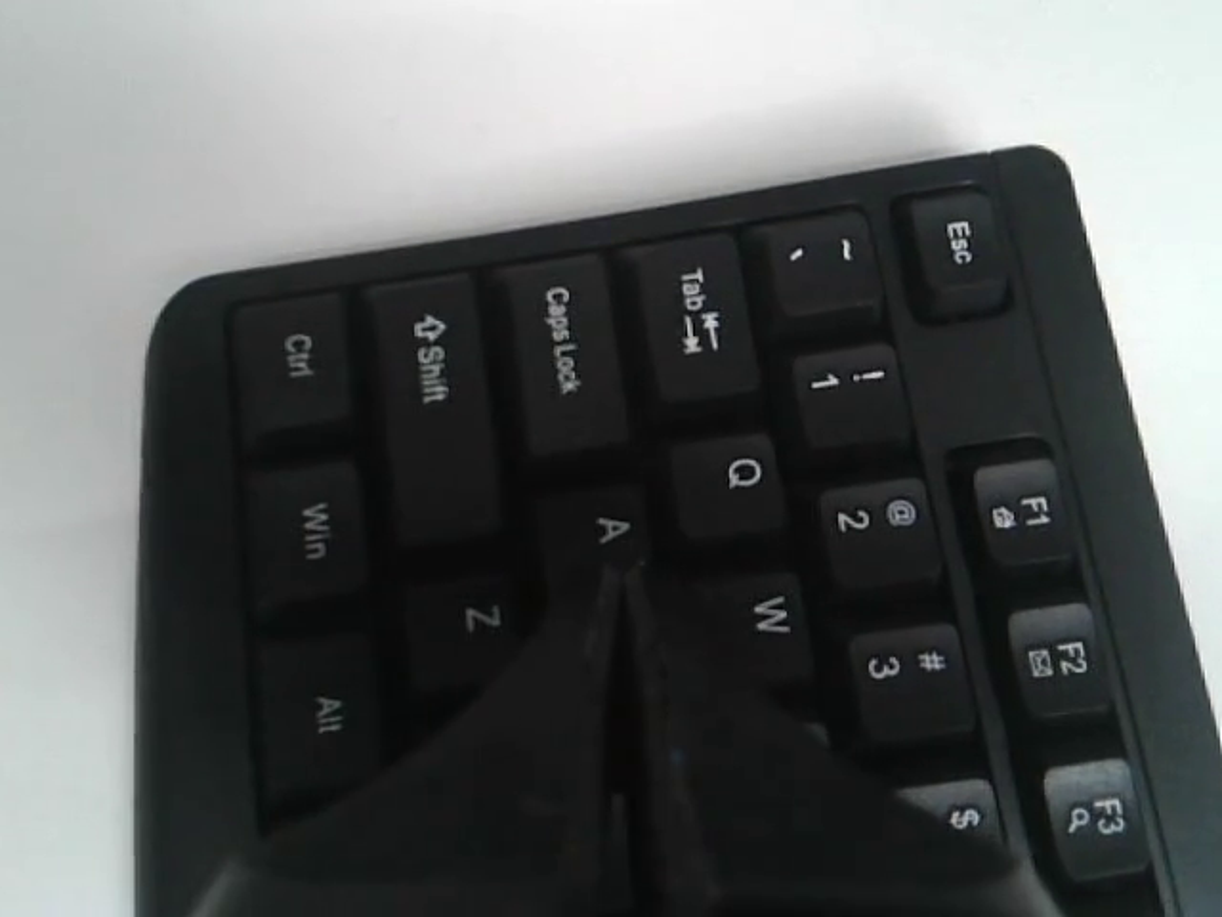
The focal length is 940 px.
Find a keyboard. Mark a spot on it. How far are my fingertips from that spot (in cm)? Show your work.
Where the fingertips would meet: at (621, 685), depth ~ 12.0 cm
Keyboard: at (829, 400), depth ~ 13.0 cm
Ahead = object depth - fingertip depth = 13.0 - 12.0 = 1.0 cm
Right of the fingertips ~ 2.9 cm
Down from the fingertips ~ -3.7 cm
Total distance = sqrt(ahead**2 + right**2 + down**2) = sqrt(1.0**2 + 2.9**2 + (-3.7)**2) = 4.8 cm
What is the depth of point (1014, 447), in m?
0.129
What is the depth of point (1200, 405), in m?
0.149
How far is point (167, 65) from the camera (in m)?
0.160
